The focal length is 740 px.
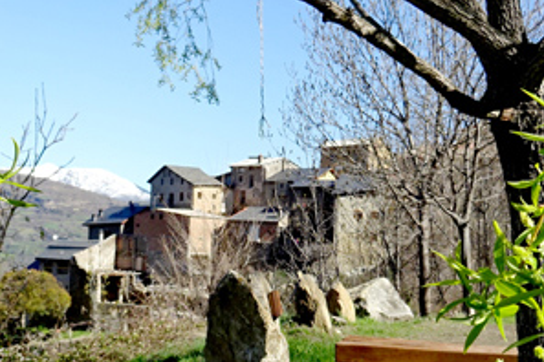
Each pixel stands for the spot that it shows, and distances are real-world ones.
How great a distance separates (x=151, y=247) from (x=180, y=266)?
395 inches

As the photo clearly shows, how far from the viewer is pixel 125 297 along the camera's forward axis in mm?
27611

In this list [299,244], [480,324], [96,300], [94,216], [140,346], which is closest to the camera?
[480,324]

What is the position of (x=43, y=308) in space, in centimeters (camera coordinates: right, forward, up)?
(-586, 1890, -327)

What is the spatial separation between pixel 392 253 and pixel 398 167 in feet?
14.6

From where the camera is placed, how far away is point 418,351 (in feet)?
16.5

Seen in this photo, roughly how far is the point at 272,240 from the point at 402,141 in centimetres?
1165

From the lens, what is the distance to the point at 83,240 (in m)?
37.8

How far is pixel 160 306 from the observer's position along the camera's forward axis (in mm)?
16569

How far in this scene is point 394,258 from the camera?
59.9 ft

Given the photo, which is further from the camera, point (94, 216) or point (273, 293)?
point (94, 216)

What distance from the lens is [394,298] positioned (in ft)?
43.8

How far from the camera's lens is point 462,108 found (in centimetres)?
388

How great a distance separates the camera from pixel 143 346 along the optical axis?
30.7 ft

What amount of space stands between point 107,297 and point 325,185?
13161 millimetres

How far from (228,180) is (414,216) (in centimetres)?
2441

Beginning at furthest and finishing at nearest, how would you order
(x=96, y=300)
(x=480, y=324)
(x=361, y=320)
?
(x=96, y=300), (x=361, y=320), (x=480, y=324)

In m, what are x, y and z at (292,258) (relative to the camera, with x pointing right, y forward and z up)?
(0.51, 18.81, -1.99)

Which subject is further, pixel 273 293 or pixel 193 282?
pixel 193 282

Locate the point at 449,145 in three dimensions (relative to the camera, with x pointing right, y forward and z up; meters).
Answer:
(3.40, 14.23, 0.67)

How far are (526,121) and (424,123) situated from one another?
36.0ft

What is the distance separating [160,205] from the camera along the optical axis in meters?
43.0

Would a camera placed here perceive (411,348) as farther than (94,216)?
No
